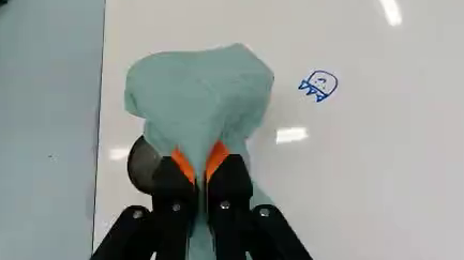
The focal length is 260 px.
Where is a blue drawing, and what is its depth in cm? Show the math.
Pixel: (319, 86)
Endpoints: (310, 95), (329, 72)
Size in the image = √((329 - 310)² + (95 - 72)²) = 30 px
Actual size ≈ 4.0 cm
Depth = focal length · actual size / size in the image = 260 · 4.0 / 30 = 34.7 cm
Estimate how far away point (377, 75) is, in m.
0.315
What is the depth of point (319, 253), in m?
0.271
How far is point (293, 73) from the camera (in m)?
0.347
